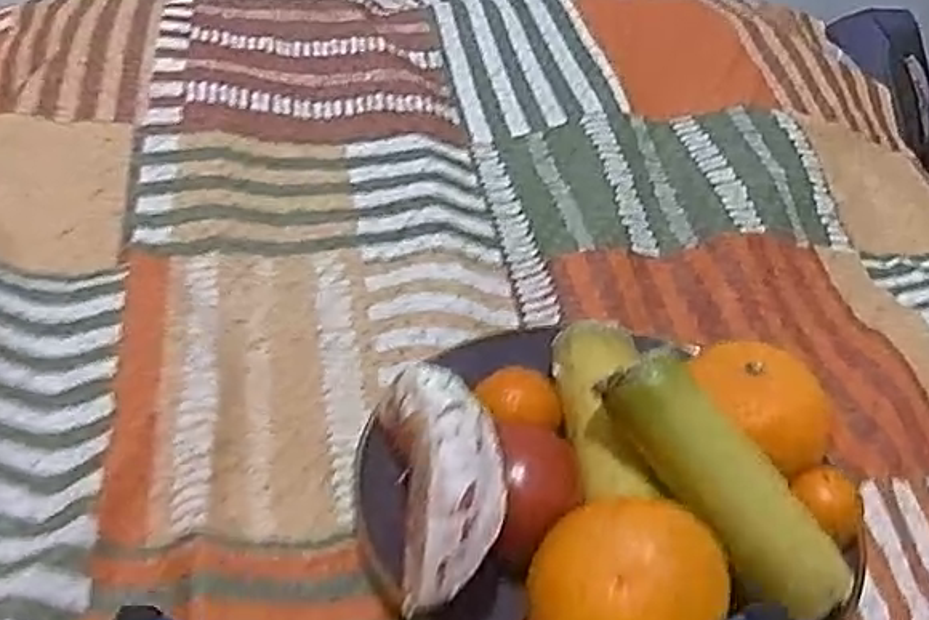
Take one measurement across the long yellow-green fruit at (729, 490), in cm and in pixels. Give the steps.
Physical size ≈ 10.9 cm
Endpoints: (629, 365), (828, 613)
Size in pixels = sqrt((828 - 629)^2 + (613 - 365)^2) = 318 px
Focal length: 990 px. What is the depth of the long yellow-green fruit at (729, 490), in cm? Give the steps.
Depth = focal length * physical size / size in pixels = 990 * 10.9 / 318 = 33.9 cm
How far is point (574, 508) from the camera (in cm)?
33.5
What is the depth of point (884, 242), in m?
0.562
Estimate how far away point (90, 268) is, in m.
0.464
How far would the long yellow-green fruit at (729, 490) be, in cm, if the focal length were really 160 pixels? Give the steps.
Depth = focal length * physical size / size in pixels = 160 * 10.9 / 318 = 5.5 cm
